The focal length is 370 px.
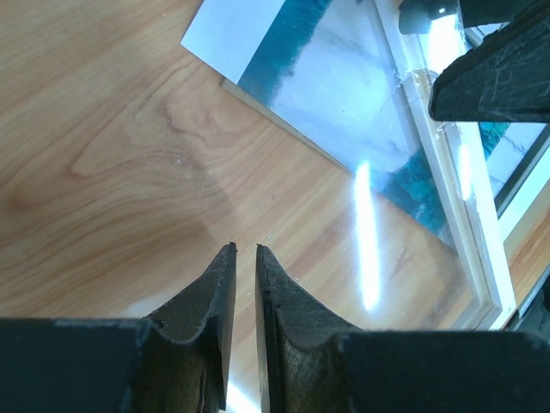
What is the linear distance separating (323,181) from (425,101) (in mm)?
68

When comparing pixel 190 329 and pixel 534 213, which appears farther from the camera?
pixel 534 213

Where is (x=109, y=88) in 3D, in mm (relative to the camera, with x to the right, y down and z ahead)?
(-58, -41, 126)

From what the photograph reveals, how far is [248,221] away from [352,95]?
8.0 centimetres

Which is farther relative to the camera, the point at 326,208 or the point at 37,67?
the point at 326,208

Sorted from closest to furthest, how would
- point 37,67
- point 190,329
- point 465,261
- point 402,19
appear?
1. point 190,329
2. point 37,67
3. point 402,19
4. point 465,261

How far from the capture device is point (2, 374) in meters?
0.029

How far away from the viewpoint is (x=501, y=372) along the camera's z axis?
1.30 inches

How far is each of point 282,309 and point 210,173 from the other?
0.087 metres

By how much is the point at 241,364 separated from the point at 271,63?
14.9cm

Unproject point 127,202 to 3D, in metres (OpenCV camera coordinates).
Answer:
(-0.057, -0.002, 0.139)

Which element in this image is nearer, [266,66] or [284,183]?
[266,66]

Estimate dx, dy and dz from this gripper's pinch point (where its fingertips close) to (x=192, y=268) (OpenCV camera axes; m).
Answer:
(-0.025, 0.009, 0.014)

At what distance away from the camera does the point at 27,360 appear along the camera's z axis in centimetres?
3.0

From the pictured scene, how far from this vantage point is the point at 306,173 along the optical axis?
0.190 meters

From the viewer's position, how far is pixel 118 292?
14.4cm

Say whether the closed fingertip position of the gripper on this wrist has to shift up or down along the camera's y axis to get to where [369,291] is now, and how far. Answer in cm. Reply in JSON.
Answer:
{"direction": "down", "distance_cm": 3.6}

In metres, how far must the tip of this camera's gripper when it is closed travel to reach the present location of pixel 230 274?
0.038

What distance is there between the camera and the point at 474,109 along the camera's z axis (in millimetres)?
107

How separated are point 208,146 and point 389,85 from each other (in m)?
0.102

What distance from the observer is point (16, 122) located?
0.367 ft

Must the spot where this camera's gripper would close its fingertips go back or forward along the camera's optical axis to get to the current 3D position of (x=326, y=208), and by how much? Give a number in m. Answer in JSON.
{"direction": "forward", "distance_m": 0.055}

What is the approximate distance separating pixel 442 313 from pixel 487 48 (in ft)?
0.855

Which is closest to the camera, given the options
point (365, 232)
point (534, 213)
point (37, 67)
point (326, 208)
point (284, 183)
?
point (37, 67)

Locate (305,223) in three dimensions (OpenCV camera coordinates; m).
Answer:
(0.016, 0.009, 0.197)

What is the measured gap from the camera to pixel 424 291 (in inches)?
11.26

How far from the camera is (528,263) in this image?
0.398 meters
